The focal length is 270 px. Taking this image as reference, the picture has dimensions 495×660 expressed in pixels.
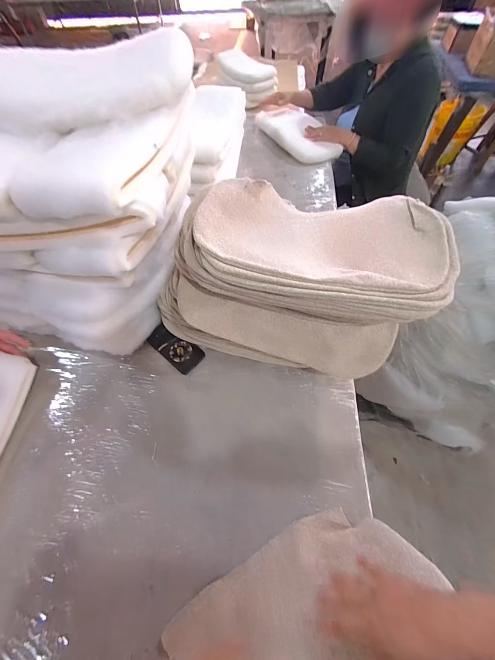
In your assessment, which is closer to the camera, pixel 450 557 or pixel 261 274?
pixel 261 274

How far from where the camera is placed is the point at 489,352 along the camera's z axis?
96.3 centimetres

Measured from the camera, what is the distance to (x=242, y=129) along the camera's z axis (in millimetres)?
1113

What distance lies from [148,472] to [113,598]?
20.6 centimetres

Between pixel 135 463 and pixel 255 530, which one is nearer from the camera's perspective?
pixel 255 530

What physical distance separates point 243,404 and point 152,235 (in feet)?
1.41

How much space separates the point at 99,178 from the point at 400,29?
131.9cm

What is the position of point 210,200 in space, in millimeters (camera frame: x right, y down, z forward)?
(-70, -243, 515)

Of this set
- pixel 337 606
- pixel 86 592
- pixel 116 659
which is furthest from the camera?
pixel 86 592

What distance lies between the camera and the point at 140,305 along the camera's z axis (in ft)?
2.11

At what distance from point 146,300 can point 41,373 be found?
36.5cm

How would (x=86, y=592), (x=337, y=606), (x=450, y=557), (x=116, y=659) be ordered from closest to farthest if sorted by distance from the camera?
(x=337, y=606), (x=116, y=659), (x=86, y=592), (x=450, y=557)

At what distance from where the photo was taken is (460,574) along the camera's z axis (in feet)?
3.55

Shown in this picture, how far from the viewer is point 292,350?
0.59m

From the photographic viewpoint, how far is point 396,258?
1.620ft

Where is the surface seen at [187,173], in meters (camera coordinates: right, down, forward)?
(-0.154, -0.395, 0.693)

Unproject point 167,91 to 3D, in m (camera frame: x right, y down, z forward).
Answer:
(-0.157, -0.465, 0.535)

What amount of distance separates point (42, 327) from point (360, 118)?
4.697 feet

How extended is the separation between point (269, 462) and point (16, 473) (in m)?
0.58

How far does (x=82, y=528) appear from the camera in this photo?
1.758 feet

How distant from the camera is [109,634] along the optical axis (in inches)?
18.03

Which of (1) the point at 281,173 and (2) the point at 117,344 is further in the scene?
(1) the point at 281,173

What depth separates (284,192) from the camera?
1.07 metres
